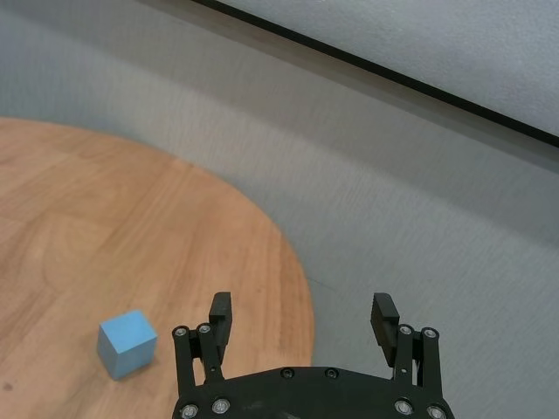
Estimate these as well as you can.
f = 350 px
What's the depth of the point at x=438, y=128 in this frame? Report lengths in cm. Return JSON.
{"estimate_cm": 47.2}

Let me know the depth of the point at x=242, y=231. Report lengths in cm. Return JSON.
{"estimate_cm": 46.4}

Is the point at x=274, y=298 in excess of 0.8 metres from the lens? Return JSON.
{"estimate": false}

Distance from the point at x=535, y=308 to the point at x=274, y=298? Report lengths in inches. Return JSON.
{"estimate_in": 17.4}

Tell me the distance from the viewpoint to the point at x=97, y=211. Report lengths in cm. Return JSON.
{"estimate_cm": 39.9}

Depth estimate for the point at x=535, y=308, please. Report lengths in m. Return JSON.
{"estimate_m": 0.534}

